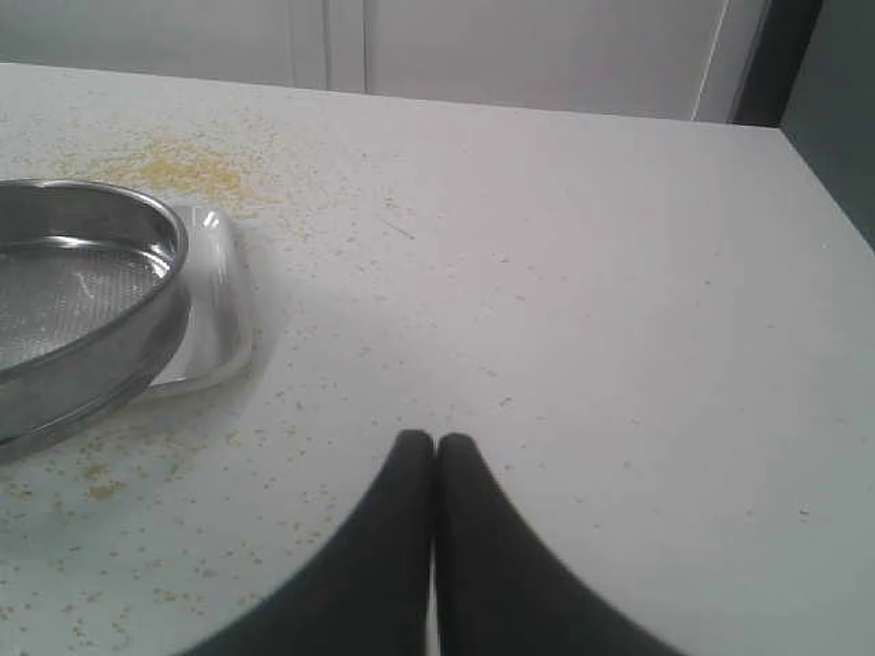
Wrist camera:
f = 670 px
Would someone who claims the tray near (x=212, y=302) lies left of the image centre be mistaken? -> No.
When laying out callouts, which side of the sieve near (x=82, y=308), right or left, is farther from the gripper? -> Left.
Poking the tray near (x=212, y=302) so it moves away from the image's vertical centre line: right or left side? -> Right.
